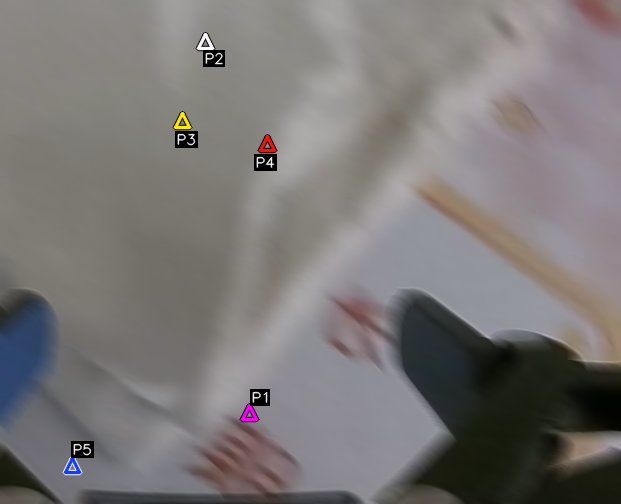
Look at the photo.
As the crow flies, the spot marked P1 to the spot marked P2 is 14.6 cm.
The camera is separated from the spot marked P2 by 26.6 cm.
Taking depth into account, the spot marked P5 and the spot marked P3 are 12.6 cm apart.
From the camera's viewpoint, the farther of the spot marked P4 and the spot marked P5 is the spot marked P4.
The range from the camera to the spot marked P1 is 21.4 cm.
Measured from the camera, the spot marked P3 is 24.4 cm away.
